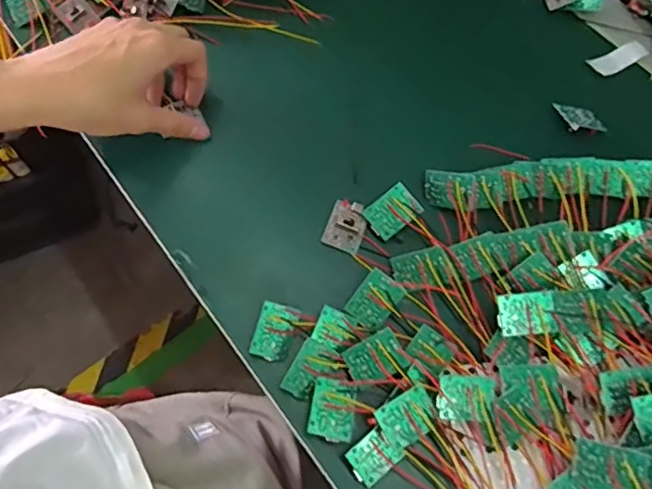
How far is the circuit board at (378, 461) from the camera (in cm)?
34.8
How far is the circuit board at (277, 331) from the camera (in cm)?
38.2
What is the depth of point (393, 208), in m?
0.411
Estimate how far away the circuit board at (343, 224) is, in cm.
41.4
